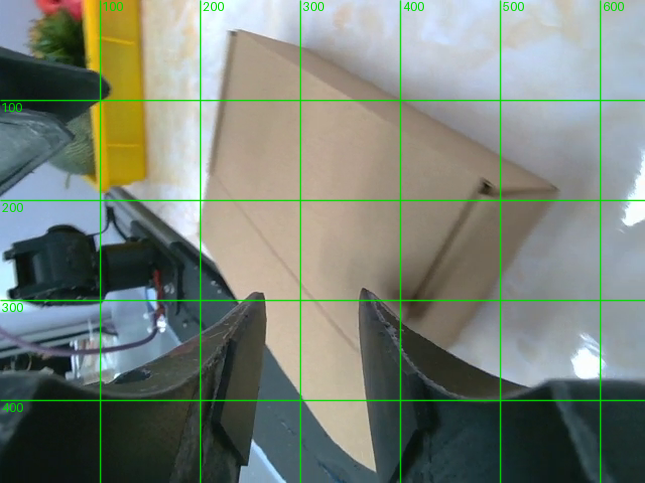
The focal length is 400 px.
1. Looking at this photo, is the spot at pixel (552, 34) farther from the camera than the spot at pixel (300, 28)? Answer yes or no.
No.
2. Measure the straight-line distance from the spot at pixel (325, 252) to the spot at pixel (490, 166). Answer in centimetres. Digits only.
7.5
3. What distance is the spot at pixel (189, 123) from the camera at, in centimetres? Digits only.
40.6
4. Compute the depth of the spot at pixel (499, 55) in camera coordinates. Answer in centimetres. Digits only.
15.6
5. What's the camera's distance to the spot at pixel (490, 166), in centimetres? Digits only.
13.4
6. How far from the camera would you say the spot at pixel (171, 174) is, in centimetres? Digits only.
46.4
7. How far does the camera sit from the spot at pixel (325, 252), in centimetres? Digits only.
17.4
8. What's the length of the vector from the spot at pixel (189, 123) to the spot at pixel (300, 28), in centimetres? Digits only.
19.9
